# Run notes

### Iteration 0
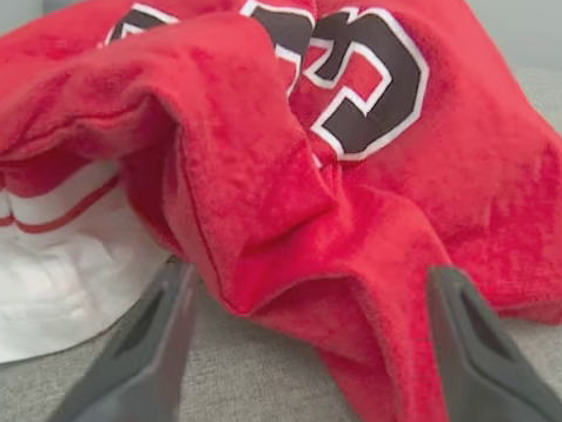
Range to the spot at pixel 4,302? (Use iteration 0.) around 0.179 meters

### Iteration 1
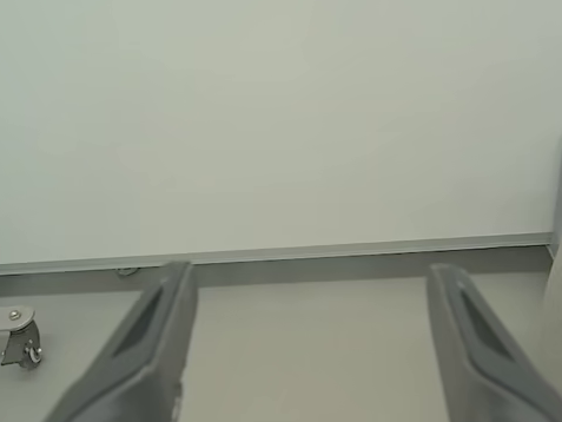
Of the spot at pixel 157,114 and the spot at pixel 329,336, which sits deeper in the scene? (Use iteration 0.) the spot at pixel 329,336
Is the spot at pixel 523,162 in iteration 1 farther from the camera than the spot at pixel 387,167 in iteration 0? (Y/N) Y
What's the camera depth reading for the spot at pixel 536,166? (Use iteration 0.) around 0.183 meters
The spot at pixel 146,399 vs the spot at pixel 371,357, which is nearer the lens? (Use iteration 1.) the spot at pixel 146,399
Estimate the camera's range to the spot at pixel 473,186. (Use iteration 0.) around 0.177 meters
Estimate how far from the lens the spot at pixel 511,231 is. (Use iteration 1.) around 0.763 meters
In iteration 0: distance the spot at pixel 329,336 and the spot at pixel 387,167 around 0.054 meters
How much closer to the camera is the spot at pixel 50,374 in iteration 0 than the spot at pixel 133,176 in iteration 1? 0.600 meters
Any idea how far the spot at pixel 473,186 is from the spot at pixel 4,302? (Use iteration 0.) around 0.149 meters
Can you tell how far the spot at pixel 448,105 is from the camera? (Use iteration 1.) around 0.682 meters
